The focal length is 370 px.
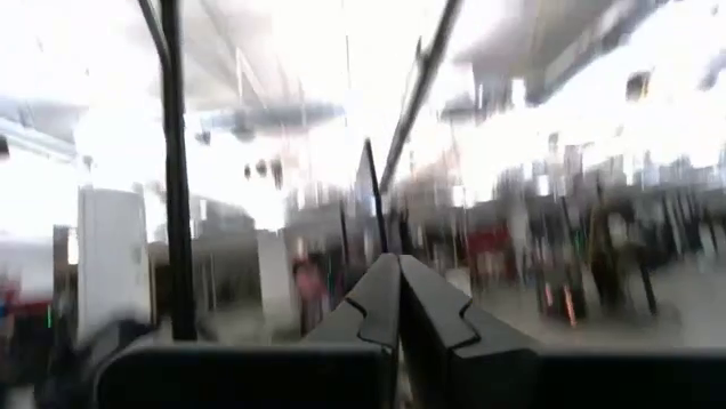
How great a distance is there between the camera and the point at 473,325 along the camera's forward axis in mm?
65

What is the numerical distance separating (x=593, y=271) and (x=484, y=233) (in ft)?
4.12

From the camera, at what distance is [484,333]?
62mm

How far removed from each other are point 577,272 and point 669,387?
192.81 inches

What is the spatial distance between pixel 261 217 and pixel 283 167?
2.066ft

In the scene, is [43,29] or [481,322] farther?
[43,29]

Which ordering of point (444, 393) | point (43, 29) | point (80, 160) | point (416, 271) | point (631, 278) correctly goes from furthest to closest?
point (631, 278), point (80, 160), point (43, 29), point (416, 271), point (444, 393)

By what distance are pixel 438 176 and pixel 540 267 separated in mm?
1591

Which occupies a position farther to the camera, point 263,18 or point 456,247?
point 456,247

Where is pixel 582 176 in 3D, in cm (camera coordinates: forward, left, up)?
(414.6, -247.1, 31.5)

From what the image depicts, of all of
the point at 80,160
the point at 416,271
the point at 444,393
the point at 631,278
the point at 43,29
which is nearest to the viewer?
the point at 444,393

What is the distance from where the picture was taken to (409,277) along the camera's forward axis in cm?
8.9

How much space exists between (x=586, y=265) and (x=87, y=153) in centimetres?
543.2

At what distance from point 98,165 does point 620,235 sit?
556.1cm

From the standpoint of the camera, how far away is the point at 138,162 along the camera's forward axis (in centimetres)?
378.6

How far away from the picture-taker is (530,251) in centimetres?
434.5

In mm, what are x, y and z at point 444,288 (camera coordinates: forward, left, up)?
(81, -18, -18)

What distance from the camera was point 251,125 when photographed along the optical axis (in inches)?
155.06

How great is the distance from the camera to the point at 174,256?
0.75 m

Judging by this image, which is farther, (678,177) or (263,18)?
(678,177)

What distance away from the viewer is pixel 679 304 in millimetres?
3864

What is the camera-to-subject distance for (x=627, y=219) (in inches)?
160.50

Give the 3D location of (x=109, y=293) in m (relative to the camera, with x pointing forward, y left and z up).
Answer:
(3.287, 2.264, -0.789)
